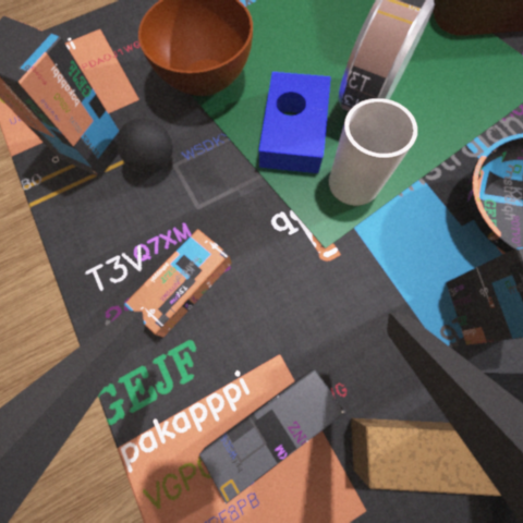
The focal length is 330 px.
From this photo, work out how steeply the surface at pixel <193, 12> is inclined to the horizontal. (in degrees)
73
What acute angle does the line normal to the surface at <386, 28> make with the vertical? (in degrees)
30
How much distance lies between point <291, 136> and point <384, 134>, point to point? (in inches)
2.7
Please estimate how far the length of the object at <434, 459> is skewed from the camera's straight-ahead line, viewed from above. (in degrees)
86
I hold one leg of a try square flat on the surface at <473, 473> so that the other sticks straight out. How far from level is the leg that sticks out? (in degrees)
90
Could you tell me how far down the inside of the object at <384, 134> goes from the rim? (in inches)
2.4
